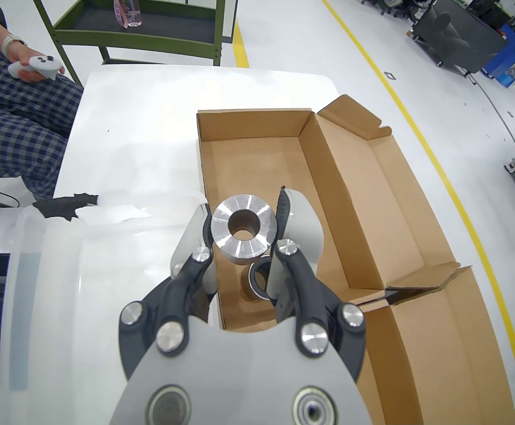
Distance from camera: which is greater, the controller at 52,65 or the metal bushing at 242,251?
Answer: the controller
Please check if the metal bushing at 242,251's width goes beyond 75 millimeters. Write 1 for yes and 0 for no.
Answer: 0
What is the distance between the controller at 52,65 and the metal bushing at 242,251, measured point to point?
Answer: 662 millimeters
